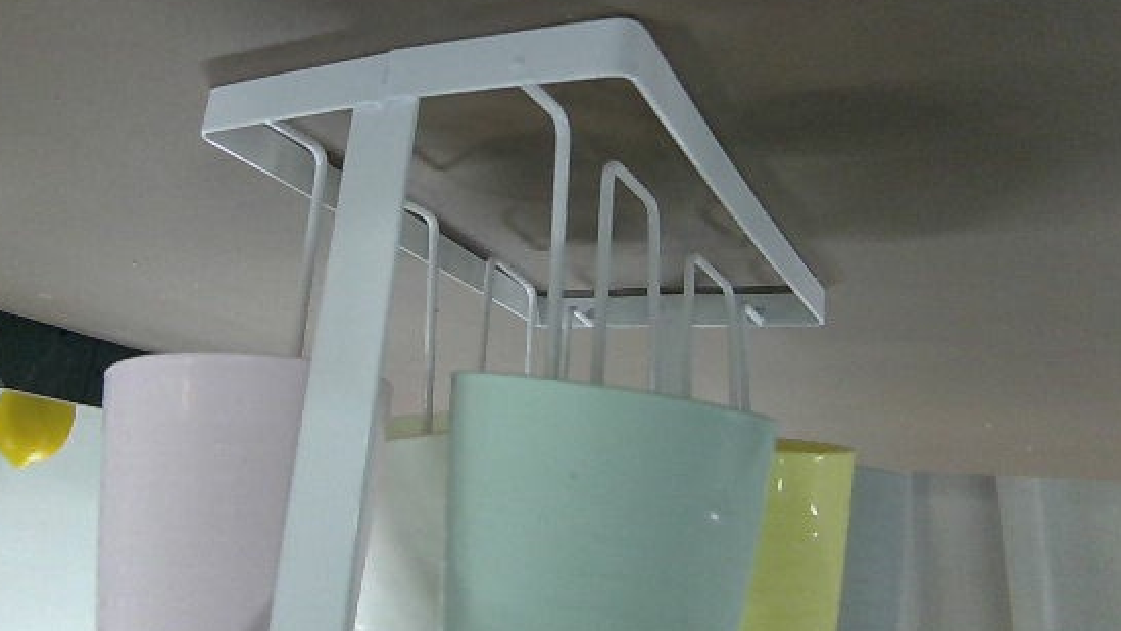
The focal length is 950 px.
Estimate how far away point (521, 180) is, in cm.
31.4
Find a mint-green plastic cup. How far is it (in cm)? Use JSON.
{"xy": [607, 505], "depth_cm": 19.0}
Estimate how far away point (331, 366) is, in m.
0.220
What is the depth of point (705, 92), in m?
0.243
